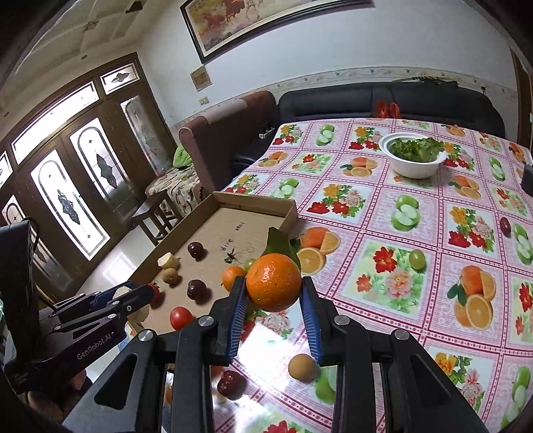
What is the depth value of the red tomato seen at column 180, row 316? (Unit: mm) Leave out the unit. 220
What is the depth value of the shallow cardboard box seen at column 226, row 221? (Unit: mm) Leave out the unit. 394
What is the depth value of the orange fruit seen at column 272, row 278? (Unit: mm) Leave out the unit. 106
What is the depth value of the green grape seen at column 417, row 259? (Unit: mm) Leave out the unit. 202
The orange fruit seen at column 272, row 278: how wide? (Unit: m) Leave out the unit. 0.030
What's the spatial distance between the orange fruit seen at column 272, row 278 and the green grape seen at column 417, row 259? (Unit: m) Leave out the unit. 0.200
